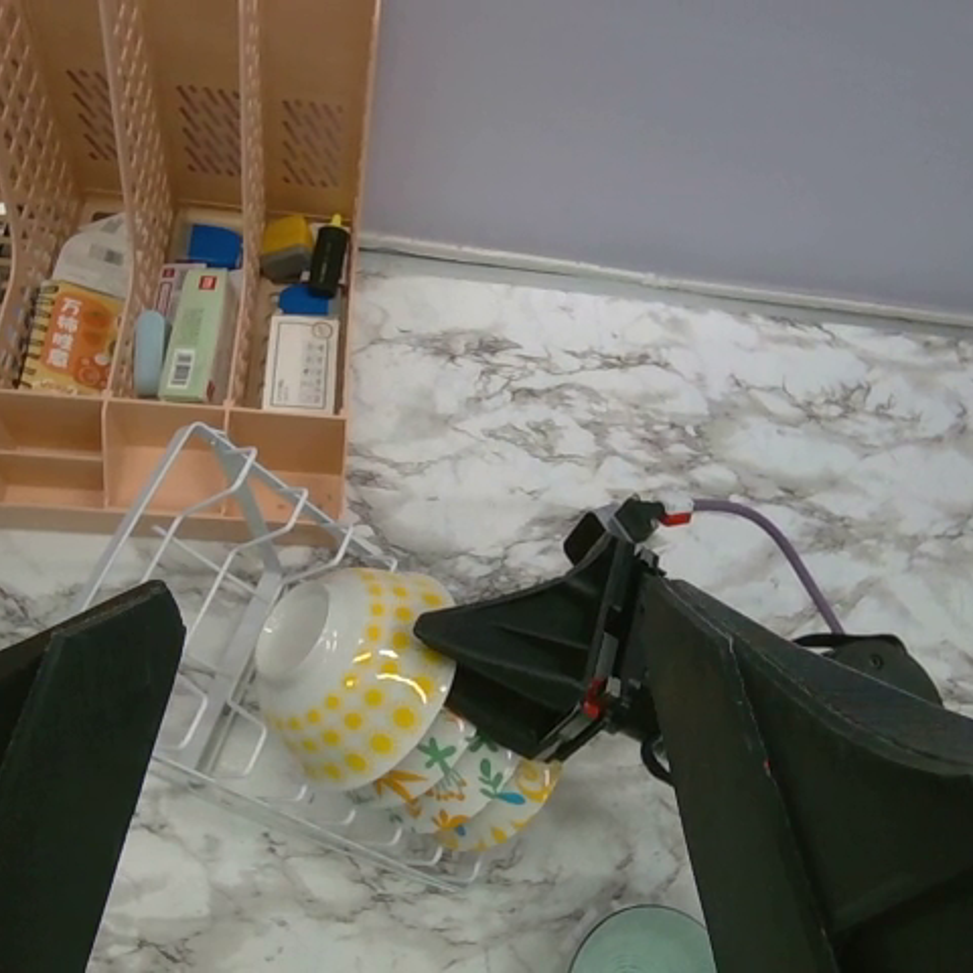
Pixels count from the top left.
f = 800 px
[request] teleop check: sideways distance from claw to the dish rack at <219, 749>?
[reply] 144 mm left.
[request] Would the gripper still be short of the dish rack at <219, 749> after advancing 60 mm in the direction it points? True or false?
[reply] True.
[request] Which way is the cream bowl at <353, 690> from the gripper, left or right?
[reply] Left.
[request] Report the distance the cream bowl at <353, 690> lies ahead of the fingertips along the gripper's heading.
[reply] 83 mm.
